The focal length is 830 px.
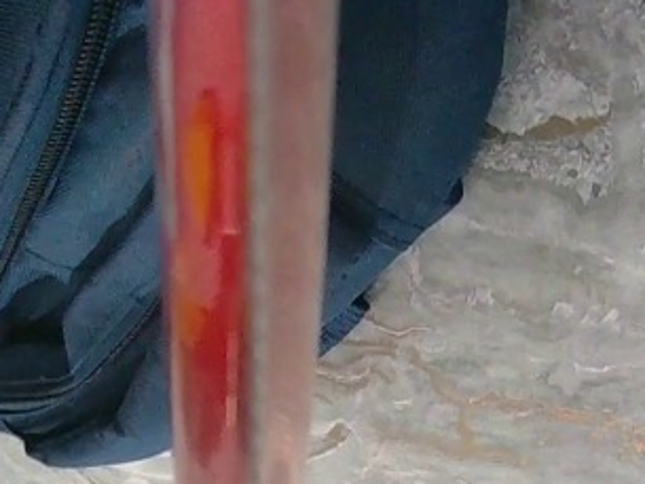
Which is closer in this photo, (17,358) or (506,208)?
(506,208)

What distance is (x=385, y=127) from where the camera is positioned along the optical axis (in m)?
0.203

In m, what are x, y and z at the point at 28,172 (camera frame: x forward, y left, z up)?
(0.186, 0.067, 0.016)

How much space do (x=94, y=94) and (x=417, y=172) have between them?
0.079 meters

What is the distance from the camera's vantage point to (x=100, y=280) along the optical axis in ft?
0.706

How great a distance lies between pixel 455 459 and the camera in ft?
0.788

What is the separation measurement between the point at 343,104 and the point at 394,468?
0.380 feet

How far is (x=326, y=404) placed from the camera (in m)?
0.267

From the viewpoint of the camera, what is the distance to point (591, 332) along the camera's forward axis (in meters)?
0.211

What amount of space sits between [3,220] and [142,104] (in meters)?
0.046

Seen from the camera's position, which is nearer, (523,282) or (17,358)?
(523,282)

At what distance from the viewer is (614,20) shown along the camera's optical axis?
0.650 feet

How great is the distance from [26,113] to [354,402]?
0.136 metres

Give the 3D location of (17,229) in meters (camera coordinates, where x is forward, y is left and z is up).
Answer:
(0.199, 0.075, 0.003)

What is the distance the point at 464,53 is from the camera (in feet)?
0.662

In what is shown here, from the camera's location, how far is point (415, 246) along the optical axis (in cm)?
23.8

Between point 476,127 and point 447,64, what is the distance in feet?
0.065

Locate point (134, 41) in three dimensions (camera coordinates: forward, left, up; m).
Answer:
(0.178, 0.040, 0.043)

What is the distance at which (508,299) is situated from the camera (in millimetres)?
223

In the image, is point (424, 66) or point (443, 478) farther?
point (443, 478)

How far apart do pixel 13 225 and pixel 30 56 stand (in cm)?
4.4
